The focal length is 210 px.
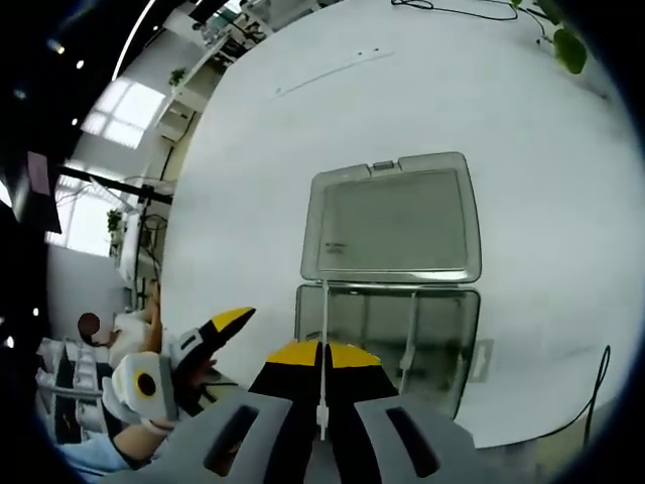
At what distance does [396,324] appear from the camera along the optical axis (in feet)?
0.613

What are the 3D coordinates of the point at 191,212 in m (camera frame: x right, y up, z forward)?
(-0.335, 0.087, 0.466)

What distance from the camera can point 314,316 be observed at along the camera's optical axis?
0.213m

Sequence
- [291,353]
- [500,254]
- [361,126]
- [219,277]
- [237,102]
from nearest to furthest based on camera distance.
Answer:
[291,353], [500,254], [361,126], [219,277], [237,102]

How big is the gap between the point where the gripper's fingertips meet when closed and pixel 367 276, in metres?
0.071

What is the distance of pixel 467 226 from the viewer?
144mm

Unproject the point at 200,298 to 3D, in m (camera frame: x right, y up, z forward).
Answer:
(-0.256, -0.109, 0.380)

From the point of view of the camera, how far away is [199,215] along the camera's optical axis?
1.434 ft

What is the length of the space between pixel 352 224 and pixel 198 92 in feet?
12.322

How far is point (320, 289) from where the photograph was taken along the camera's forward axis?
0.205m

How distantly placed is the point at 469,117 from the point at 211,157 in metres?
0.558

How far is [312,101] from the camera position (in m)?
0.303

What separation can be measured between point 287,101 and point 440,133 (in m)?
0.296

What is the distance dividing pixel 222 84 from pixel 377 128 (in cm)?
85.7

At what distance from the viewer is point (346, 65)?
0.283 metres

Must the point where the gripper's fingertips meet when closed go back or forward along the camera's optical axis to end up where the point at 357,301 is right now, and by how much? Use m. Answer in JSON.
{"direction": "forward", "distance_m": 0.086}

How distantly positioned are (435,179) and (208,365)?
0.322m

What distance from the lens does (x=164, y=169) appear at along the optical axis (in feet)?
11.235

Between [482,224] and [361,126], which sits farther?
[361,126]

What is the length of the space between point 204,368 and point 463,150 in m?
0.387

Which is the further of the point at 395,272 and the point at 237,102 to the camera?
the point at 237,102

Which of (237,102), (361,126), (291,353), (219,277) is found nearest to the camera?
(291,353)

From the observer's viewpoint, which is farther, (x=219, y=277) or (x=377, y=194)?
(x=219, y=277)

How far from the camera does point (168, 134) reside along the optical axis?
3.064 metres

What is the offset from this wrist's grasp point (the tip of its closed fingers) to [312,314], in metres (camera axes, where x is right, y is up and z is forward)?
(-0.015, -0.007, 0.085)

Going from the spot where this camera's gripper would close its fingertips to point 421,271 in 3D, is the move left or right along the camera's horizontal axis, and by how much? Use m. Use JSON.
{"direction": "right", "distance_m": 0.075}

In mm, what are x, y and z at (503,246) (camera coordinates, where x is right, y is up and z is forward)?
(166, 0, 144)
